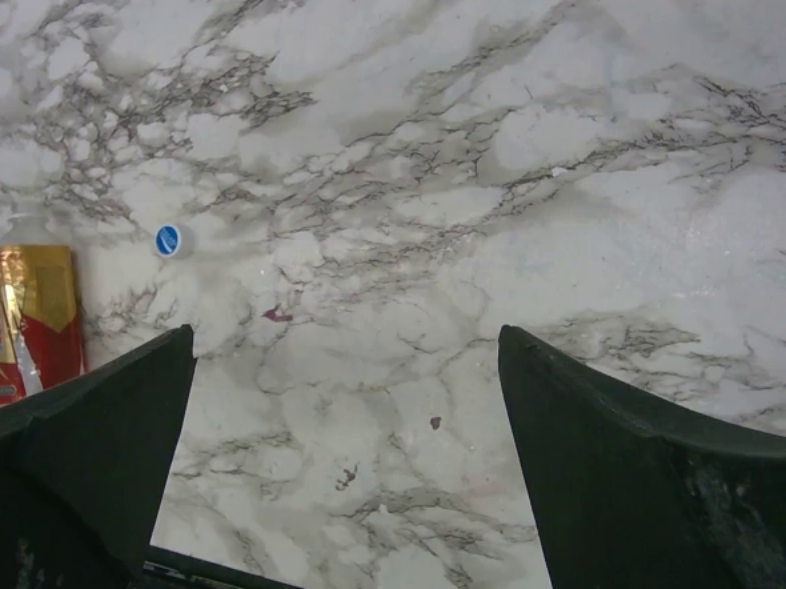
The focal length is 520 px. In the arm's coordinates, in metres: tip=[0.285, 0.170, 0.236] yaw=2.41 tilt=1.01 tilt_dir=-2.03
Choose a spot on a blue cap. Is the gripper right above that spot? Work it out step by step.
Blue cap: at (169, 240)
Going straight down, the gripper lands at: (486, 327)
Error right in the image ≈ -0.258 m
Error up in the image ≈ 0.075 m
Image right, in the arm's axes = (cos(yaw), sin(yaw)) = (cos(2.41), sin(2.41)) = (-0.744, 0.668)
Image up, in the arm's axes = (-sin(yaw), cos(yaw)) = (-0.668, -0.744)
Move = error right * image right + error up * image up = -0.258 * (-0.744, 0.668) + 0.075 * (-0.668, -0.744) = (0.142, -0.228) m
Target = tip + move = (0.285, 0.170) + (0.142, -0.228) = (0.427, -0.058) m
Distance to move = sqrt(0.142^2 + (-0.228)^2) = 0.269 m
Lined up (within 0.02 m)? 0.269 >= 0.02, so no
